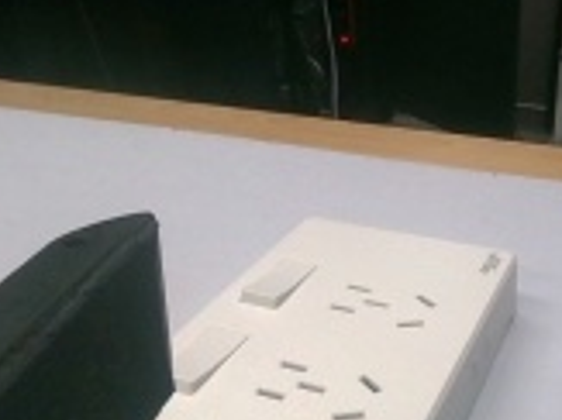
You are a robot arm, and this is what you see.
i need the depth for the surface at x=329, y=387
20.6 cm
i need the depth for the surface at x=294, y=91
199.1 cm
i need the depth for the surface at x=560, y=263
30.1 cm
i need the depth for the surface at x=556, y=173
42.3 cm
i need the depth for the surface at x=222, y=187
39.5 cm
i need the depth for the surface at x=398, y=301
24.2 cm
